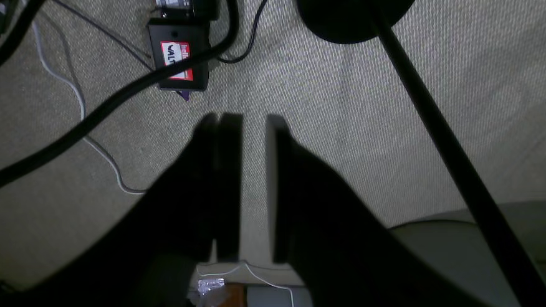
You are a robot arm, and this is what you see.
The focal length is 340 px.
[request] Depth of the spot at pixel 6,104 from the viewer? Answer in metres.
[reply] 0.707 m
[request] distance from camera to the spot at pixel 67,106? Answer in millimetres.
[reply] 719 mm
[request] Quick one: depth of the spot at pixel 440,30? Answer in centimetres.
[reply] 66.6 cm
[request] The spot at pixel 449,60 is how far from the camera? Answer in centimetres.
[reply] 71.1 cm
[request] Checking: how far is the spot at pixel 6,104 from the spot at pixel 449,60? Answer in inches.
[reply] 36.7 in
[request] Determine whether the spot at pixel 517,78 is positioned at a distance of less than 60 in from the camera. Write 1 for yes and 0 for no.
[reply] 1
